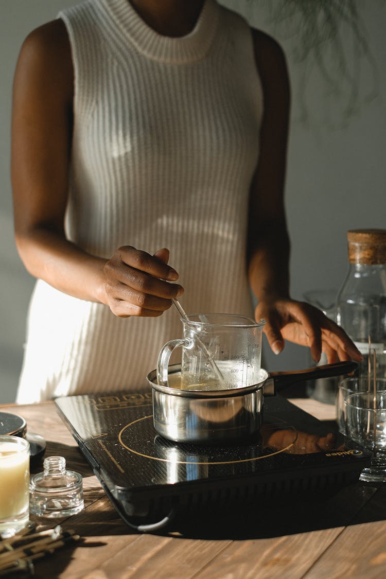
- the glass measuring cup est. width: 0.14m
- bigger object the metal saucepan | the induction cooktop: The induction cooktop
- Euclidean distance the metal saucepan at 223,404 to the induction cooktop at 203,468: 0.09m
